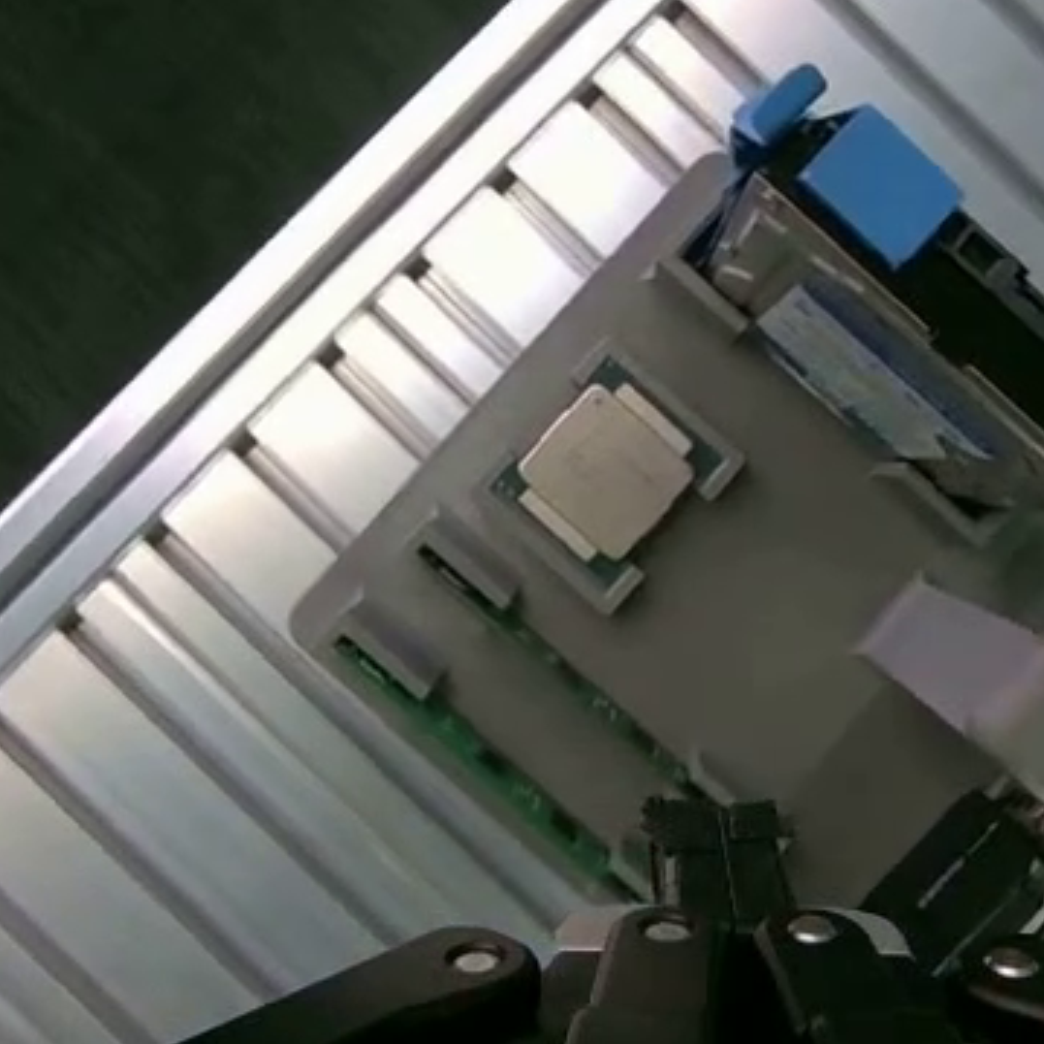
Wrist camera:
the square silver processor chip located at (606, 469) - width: 43 millimetres
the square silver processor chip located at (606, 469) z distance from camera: 350 millimetres
